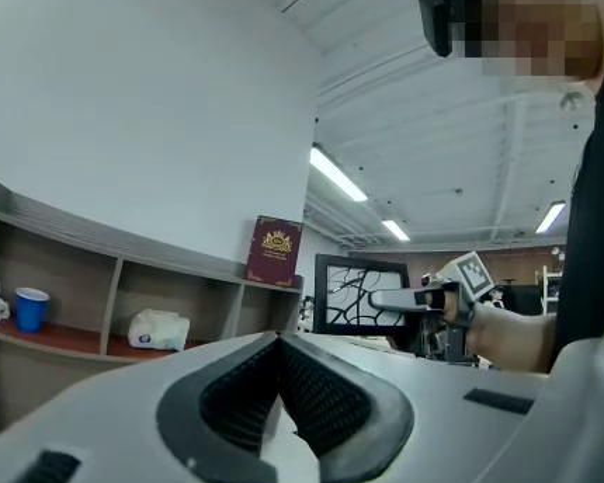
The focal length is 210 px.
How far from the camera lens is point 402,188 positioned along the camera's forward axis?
9.515 feet

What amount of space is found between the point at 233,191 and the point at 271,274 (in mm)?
314

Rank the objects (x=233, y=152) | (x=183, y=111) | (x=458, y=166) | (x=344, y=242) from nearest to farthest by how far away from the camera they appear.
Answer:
(x=183, y=111)
(x=233, y=152)
(x=458, y=166)
(x=344, y=242)

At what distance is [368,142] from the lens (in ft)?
7.11

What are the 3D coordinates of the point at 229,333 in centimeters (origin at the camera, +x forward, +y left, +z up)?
(53.6, 19.3, -25.6)

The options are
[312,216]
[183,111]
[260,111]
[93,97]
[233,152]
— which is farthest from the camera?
[312,216]

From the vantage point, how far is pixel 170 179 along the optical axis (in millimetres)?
524

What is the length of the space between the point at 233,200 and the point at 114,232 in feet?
1.27

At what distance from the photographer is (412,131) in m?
1.88

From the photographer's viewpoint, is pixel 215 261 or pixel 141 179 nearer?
pixel 141 179

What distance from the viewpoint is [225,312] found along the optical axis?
0.57 metres

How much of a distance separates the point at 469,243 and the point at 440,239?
646 millimetres

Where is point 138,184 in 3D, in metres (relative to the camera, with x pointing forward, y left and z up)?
(0.455, 0.435, 0.151)

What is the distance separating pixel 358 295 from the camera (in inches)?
11.64

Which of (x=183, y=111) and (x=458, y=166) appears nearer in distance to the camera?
(x=183, y=111)

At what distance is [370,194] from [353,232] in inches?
51.42

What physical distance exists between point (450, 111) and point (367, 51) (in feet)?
3.06

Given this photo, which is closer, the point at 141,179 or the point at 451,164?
the point at 141,179

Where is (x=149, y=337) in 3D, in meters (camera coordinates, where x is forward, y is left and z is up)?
(0.384, 0.336, -0.225)

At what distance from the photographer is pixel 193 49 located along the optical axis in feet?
1.79

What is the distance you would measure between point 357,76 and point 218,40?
124.0cm

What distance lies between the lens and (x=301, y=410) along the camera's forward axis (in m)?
0.09

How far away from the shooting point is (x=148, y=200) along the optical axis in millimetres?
478
